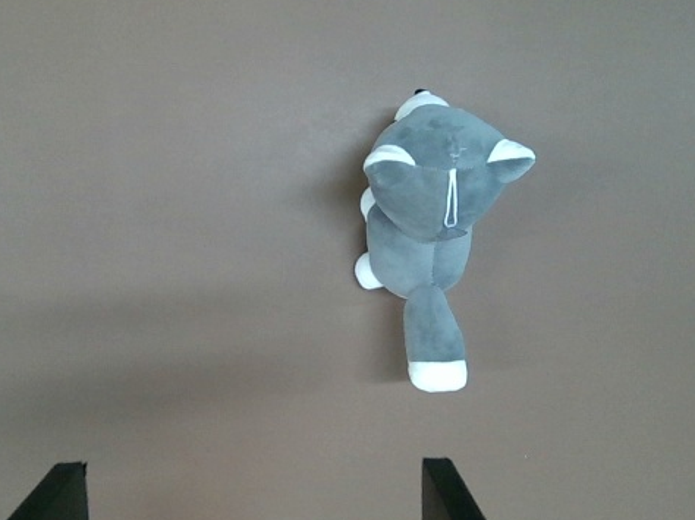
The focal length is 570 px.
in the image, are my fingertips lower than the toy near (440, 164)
yes
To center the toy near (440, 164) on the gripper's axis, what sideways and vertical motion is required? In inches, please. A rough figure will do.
right by 5 in / up by 4 in
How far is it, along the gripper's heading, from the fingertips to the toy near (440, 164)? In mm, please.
300 mm
